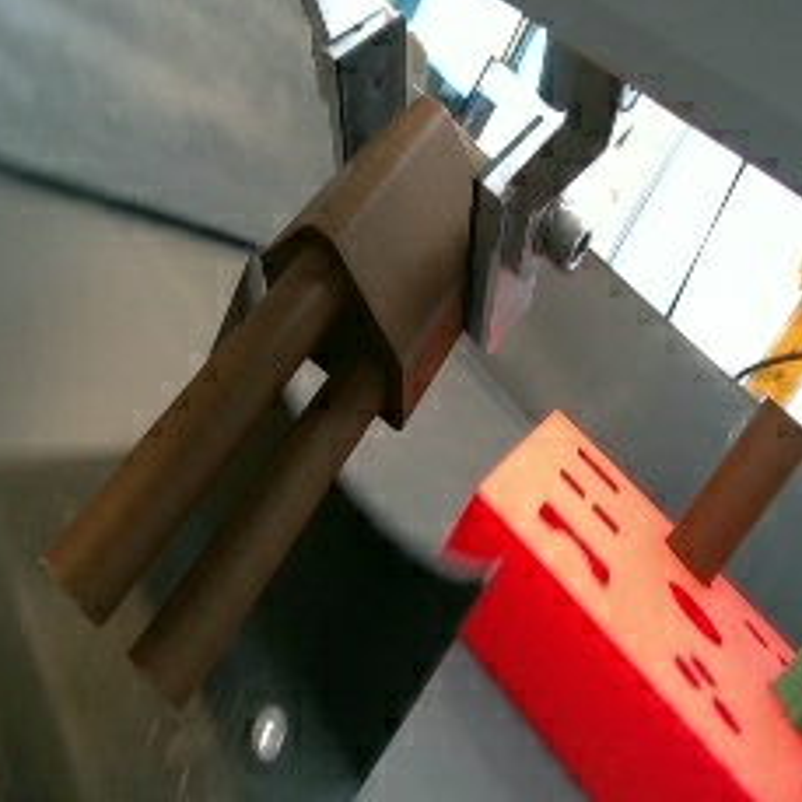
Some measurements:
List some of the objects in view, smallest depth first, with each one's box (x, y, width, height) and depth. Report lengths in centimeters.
brown cylindrical peg: [46, 245, 301, 378], 8.1 cm
brown cylindrical peg: [130, 361, 255, 346], 8.9 cm

